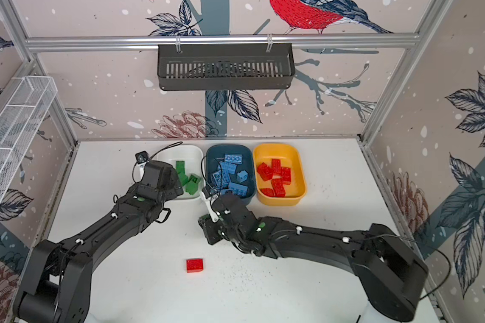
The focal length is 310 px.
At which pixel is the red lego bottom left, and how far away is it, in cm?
(194, 265), 89.3 cm
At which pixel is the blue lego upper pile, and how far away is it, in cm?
(238, 159), 115.0 cm
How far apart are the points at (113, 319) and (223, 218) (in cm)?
43.0
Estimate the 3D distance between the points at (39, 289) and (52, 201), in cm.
72.9
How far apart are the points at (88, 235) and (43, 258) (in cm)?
7.5
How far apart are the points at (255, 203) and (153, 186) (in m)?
0.453
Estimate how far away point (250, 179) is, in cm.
108.1
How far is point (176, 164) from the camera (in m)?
1.101
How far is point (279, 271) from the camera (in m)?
0.887
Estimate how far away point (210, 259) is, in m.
0.910
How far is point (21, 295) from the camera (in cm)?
46.0
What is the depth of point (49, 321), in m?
0.443
